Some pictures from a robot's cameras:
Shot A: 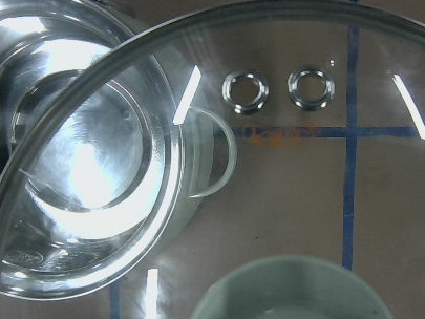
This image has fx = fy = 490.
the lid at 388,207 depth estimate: 46.7 cm.
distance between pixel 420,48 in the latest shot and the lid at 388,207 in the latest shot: 31.6 cm.
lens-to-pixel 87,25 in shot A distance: 38.1 cm.
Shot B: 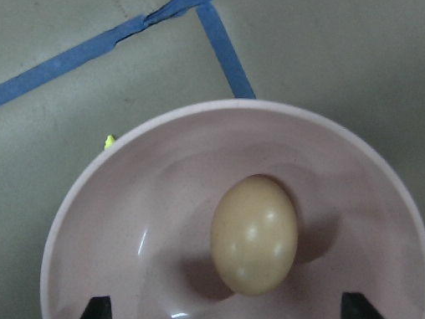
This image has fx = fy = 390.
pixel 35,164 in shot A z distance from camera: 20.2 cm.
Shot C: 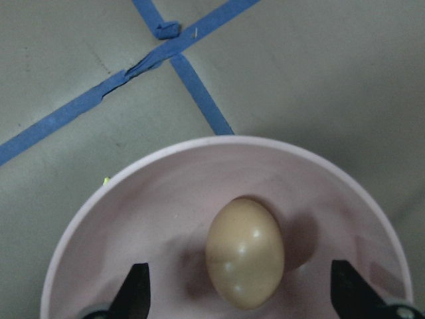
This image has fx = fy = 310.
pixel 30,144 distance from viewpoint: 17.9 cm.
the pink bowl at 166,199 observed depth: 17.0 cm.
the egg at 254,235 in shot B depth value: 17.5 cm.
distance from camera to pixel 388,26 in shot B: 19.9 cm.
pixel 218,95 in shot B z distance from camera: 20.0 cm.
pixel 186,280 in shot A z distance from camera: 47.9 cm.
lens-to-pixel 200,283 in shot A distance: 48.4 cm.
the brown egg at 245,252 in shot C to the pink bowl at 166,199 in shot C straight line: 5.1 cm.
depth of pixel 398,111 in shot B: 20.5 cm.
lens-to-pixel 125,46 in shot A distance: 18.9 cm.
